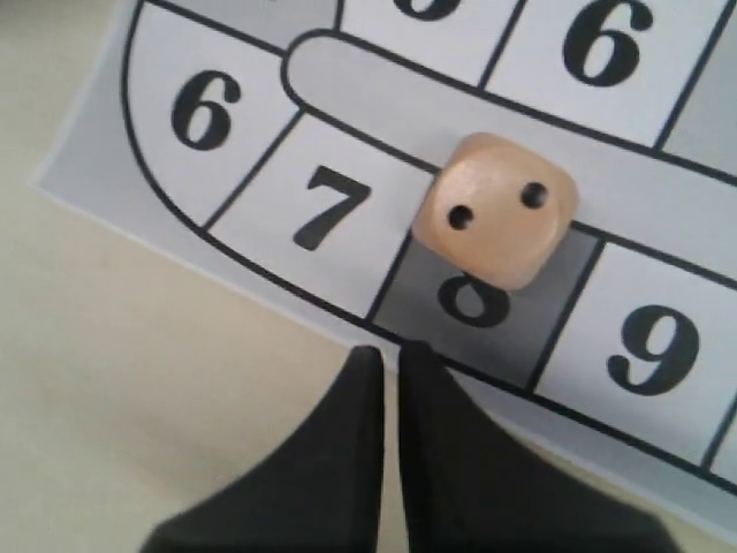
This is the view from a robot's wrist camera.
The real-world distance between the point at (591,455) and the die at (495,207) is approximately 7.2 centimeters.
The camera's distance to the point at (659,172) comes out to 14.3 centimeters.
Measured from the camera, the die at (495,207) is 12.3 centimeters away.
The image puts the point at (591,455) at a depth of 14.7 centimeters.
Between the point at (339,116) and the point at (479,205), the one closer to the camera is the point at (479,205).
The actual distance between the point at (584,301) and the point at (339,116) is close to 8.2 centimeters.
